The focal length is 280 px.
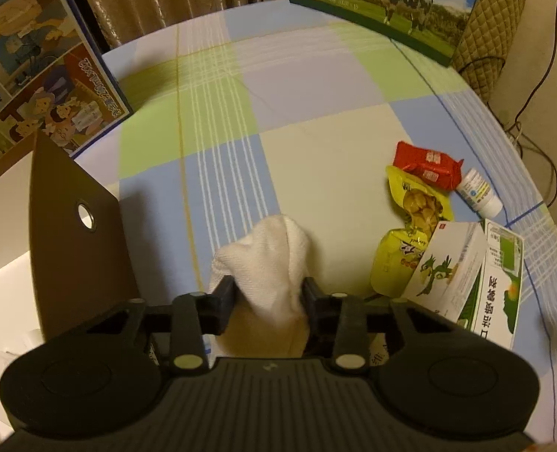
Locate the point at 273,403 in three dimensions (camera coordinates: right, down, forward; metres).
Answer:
(-0.001, 0.037, 0.048)

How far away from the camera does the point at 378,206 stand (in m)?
0.221

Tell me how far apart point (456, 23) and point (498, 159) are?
177mm

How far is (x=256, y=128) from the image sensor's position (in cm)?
25.2

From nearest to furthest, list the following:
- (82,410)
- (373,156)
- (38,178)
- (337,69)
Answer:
1. (82,410)
2. (38,178)
3. (373,156)
4. (337,69)

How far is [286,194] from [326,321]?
0.143 metres

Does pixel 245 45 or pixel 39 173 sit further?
pixel 245 45

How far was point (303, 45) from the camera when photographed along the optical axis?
0.977ft

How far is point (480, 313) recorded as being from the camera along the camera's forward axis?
0.155 metres

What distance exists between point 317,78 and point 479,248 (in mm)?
237

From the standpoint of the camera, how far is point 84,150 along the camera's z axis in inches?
9.95

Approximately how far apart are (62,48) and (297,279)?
0.267 meters

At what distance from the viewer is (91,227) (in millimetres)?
164

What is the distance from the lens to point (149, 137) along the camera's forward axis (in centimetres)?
25.4

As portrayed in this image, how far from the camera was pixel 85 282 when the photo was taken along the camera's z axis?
0.130m

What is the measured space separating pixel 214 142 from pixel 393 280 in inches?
7.73

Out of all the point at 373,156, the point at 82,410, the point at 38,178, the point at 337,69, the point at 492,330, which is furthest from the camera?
the point at 337,69

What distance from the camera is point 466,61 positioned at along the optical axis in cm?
47.6

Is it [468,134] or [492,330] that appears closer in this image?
[492,330]

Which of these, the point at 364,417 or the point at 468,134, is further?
the point at 468,134

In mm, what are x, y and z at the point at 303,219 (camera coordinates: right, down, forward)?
(20, -5, 220)

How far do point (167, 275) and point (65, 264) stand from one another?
9.6cm

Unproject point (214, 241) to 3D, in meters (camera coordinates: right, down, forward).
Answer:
(-0.051, 0.012, 0.215)
